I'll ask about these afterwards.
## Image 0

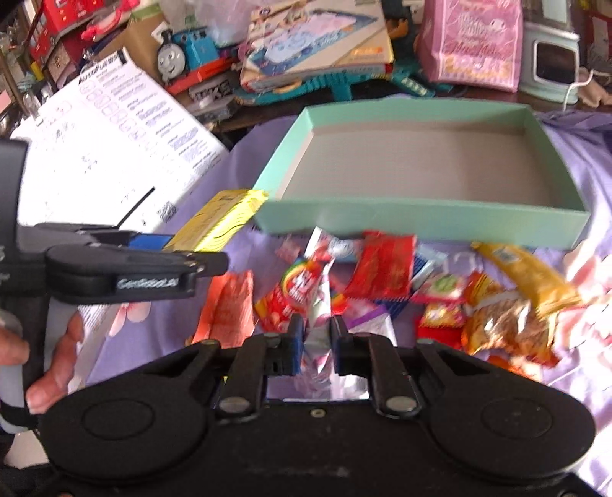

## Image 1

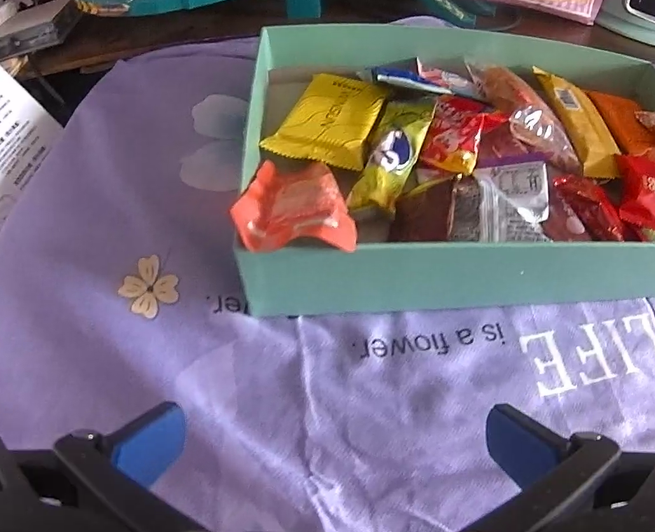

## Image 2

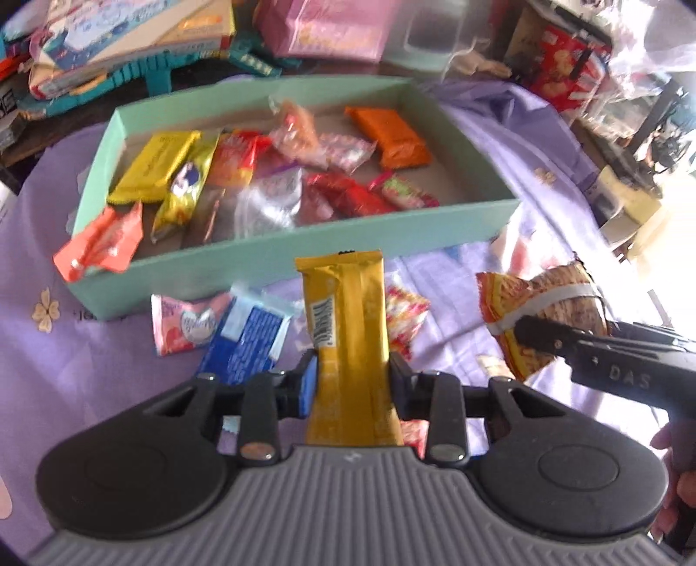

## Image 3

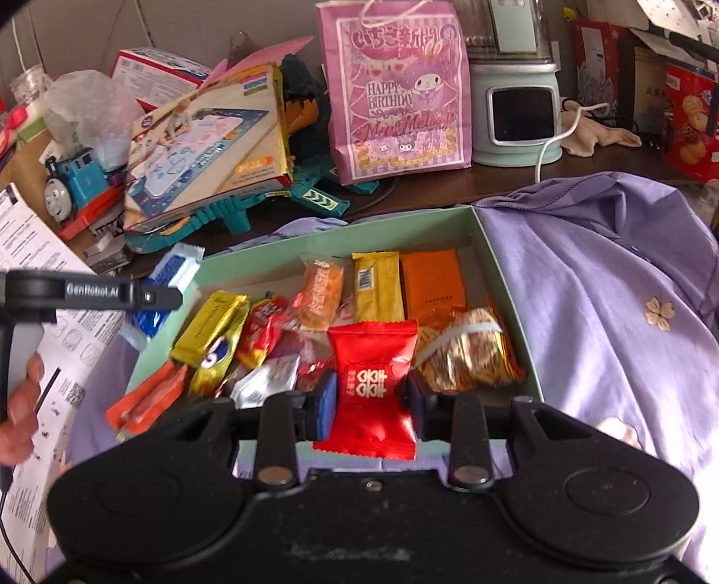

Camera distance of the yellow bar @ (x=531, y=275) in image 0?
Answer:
Roughly 6.9 inches from the viewpoint.
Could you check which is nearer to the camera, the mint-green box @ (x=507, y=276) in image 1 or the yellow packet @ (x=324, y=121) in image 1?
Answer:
I'd say the mint-green box.
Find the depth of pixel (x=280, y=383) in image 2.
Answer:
Its depth is about 4.0 inches.
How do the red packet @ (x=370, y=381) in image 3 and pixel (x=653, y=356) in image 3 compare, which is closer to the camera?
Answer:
The red packet @ (x=370, y=381) in image 3 is closer to the camera.
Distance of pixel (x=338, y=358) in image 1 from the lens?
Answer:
I'd estimate 9.5 inches.
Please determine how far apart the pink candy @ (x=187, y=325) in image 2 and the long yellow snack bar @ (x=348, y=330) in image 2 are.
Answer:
About 5.0 inches.
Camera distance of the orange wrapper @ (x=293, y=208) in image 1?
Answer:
It's 9.2 inches away.
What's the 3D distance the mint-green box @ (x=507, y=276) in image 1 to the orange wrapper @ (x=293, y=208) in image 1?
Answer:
Just about 4.5 inches.
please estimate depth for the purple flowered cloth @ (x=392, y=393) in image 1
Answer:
I'd estimate 9.0 inches.
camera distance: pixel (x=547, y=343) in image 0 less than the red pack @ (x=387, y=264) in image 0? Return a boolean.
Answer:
true
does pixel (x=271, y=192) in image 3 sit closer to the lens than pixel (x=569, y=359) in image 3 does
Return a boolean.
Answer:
false
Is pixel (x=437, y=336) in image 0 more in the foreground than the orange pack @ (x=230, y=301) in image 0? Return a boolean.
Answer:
true
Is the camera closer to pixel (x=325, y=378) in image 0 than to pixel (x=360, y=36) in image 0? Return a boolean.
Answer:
true
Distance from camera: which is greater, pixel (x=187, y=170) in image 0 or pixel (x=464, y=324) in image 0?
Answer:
I'd go with pixel (x=187, y=170) in image 0.
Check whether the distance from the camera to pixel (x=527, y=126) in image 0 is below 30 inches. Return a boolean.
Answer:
true
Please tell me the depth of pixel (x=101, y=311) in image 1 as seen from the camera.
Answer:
I'd say 10.0 inches.
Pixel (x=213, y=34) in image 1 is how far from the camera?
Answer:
The depth is 17.8 inches.
